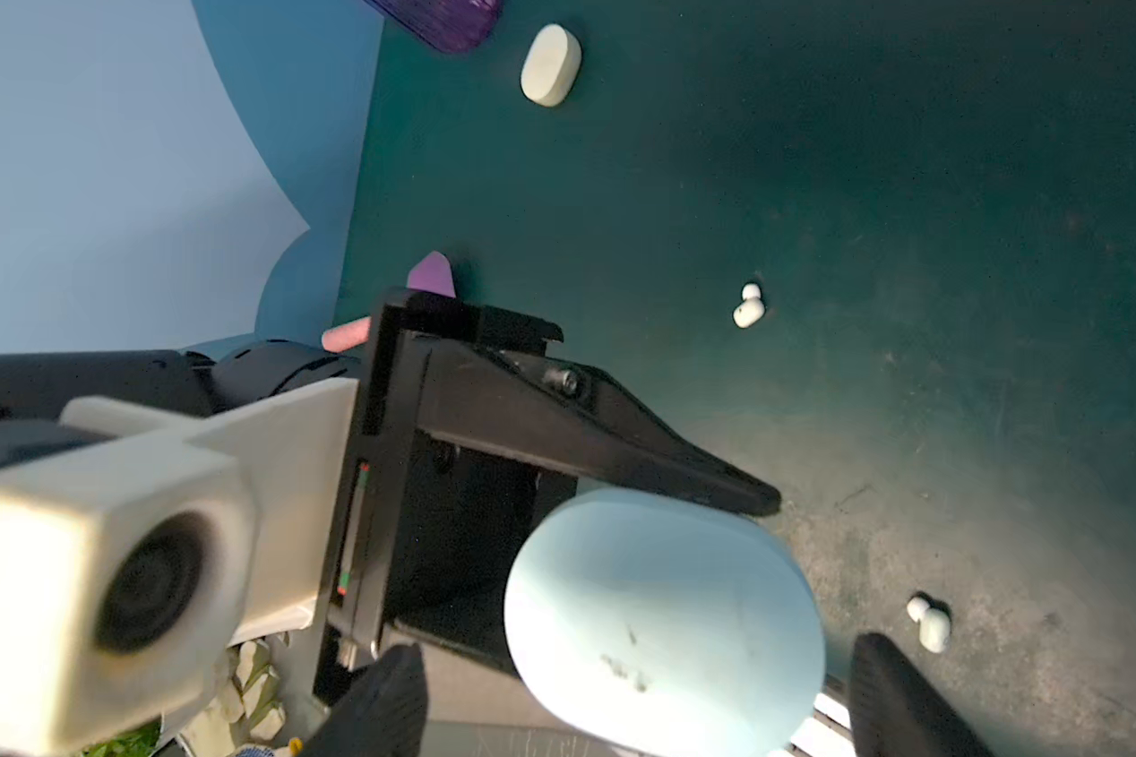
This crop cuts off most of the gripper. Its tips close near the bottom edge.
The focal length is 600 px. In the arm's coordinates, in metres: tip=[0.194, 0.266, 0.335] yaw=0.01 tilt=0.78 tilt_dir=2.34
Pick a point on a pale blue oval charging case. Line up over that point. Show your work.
Pale blue oval charging case: at (666, 632)
Where the gripper would land: (687, 651)
Offset right in the image ≈ -0.004 m
Offset up in the image ≈ 0.002 m
Image right, in the arm's axes = (cos(yaw), sin(yaw)) = (cos(0.01), sin(0.01)) = (1.000, 0.010)
Image up, in the arm's axes = (-sin(yaw), cos(yaw)) = (-0.010, 1.000)
Move = offset right * image right + offset up * image up = -0.004 * (1.000, 0.010) + 0.002 * (-0.010, 1.000) = (-0.004, 0.002) m
Target = tip + move = (0.194, 0.266) + (-0.004, 0.002) = (0.190, 0.268) m
Distance to move = sqrt((-0.004)^2 + 0.002^2) = 0.004 m
Lined up already (within 0.02 m)? 0.004 < 0.02, so yes
